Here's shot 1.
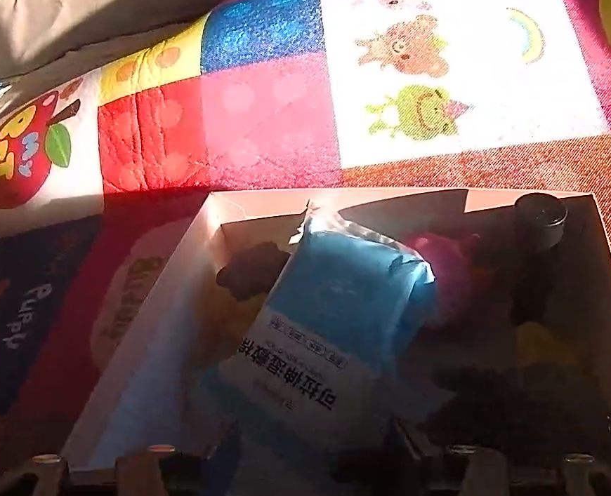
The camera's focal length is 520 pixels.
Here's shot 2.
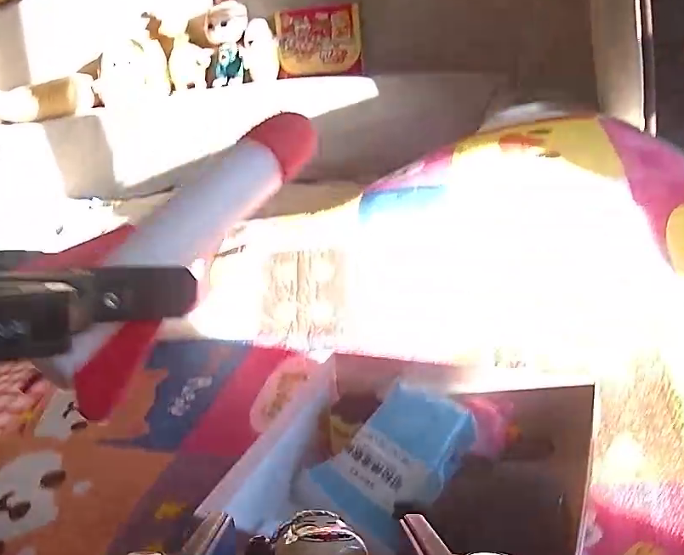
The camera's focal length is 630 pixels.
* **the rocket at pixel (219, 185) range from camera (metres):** 0.240
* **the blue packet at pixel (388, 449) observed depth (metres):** 0.378
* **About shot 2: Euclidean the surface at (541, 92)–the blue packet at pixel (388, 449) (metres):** 1.292
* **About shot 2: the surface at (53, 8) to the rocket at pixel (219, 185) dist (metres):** 2.227
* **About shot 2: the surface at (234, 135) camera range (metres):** 1.746
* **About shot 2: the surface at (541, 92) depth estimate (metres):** 1.448
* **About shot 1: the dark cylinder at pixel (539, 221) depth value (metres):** 0.209
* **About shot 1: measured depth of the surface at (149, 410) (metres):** 0.202
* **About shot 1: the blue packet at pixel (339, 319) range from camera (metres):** 0.203
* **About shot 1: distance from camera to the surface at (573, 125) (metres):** 0.330
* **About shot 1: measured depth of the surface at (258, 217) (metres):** 0.274
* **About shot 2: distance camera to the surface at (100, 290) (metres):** 0.167
